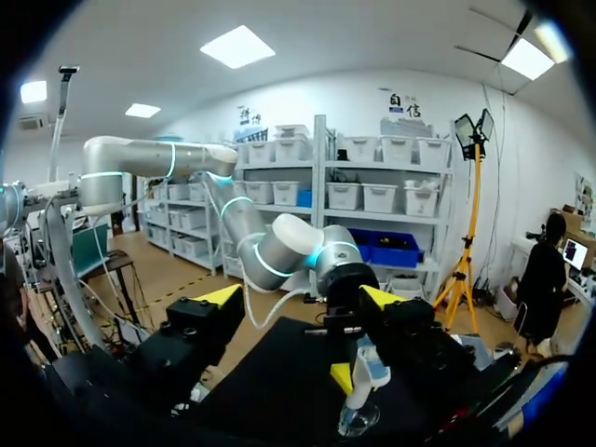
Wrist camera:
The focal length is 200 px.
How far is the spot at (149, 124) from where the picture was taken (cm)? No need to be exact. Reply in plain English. The spot at (149, 124) appears at a camera distance of 312 centimetres.
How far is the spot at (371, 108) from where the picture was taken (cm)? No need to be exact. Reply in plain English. The spot at (371, 108) appears at a camera distance of 184 centimetres.
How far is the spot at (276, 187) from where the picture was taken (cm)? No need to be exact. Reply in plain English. The spot at (276, 187) appears at a camera distance of 188 centimetres.
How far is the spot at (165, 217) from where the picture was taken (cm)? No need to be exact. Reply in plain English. The spot at (165, 217) appears at a camera distance of 274 centimetres.
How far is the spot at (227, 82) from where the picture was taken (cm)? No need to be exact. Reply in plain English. The spot at (227, 82) appears at a camera distance of 215 centimetres.
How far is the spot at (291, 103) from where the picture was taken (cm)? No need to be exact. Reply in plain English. The spot at (291, 103) appears at a camera distance of 218 centimetres.
